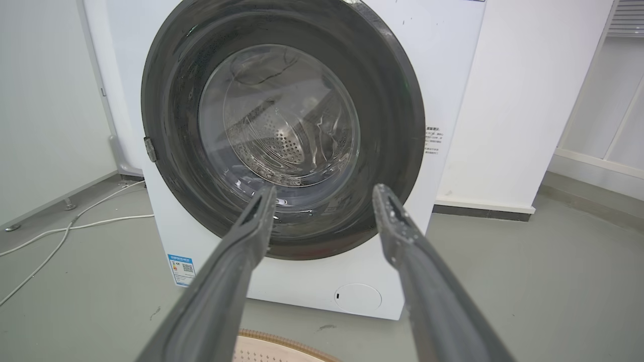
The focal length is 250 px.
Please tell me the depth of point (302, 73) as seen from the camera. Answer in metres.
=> Relative to the camera, point (302, 73) sits at a depth of 0.415 metres.
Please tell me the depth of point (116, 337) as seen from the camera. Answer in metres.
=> Relative to the camera, point (116, 337) sits at a depth of 0.580 metres.
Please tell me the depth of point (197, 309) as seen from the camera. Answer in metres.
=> Relative to the camera, point (197, 309) sits at a depth of 0.061 metres.
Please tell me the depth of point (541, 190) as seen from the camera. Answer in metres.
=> Relative to the camera, point (541, 190) sits at a depth of 1.341 metres.
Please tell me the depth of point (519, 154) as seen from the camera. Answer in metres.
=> Relative to the camera, point (519, 154) sits at a depth of 0.969 metres.
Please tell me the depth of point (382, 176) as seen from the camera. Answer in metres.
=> Relative to the camera, point (382, 176) sits at a depth of 0.414 metres.
